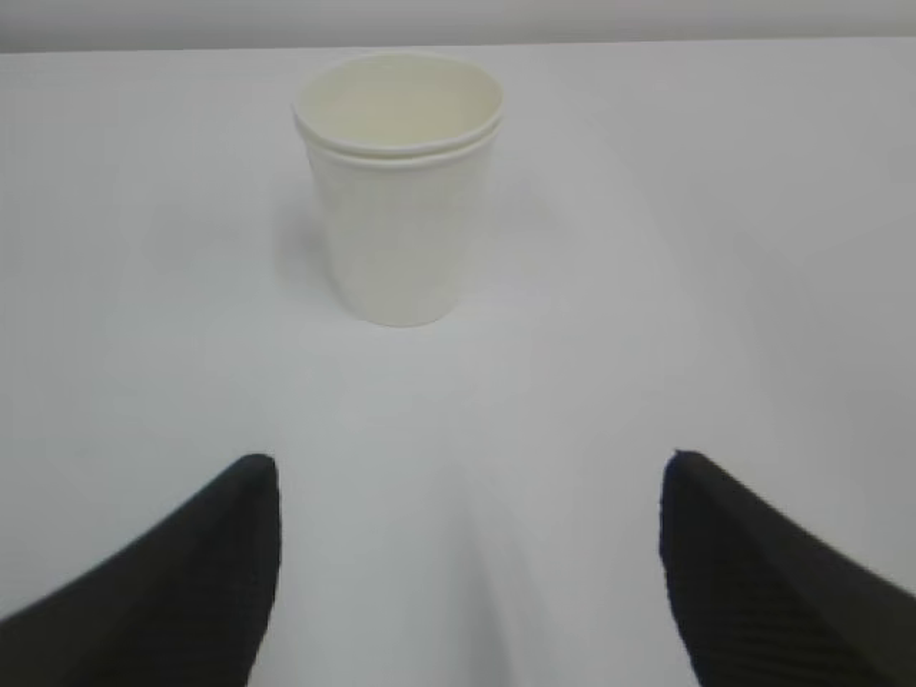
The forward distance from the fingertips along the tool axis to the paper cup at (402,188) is 13 centimetres.
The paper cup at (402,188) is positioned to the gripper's left.
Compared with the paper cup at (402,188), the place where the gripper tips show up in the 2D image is lower.
